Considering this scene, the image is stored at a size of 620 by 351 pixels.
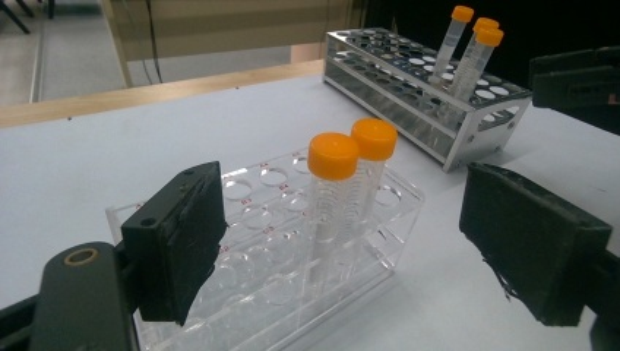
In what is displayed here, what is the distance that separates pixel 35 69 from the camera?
2028mm

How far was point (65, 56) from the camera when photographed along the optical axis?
7.443 feet

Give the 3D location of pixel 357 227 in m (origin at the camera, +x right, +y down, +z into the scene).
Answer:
(0.025, 0.028, 0.169)

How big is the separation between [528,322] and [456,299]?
0.046 meters

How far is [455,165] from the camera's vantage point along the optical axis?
330mm

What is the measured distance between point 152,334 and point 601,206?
0.394 meters

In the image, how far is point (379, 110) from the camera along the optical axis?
392 mm

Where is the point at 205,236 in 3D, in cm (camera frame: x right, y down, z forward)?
(-2.7, 1.6, 8.1)

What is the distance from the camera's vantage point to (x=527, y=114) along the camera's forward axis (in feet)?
1.486

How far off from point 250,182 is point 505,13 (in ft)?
3.909

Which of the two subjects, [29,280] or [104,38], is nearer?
[29,280]

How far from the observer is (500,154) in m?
0.366

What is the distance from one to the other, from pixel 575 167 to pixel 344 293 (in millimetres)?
326

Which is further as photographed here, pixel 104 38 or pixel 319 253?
pixel 104 38

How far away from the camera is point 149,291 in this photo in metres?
0.066

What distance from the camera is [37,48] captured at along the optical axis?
7.513 ft

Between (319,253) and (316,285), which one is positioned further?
(316,285)

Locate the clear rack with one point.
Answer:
[293,242]
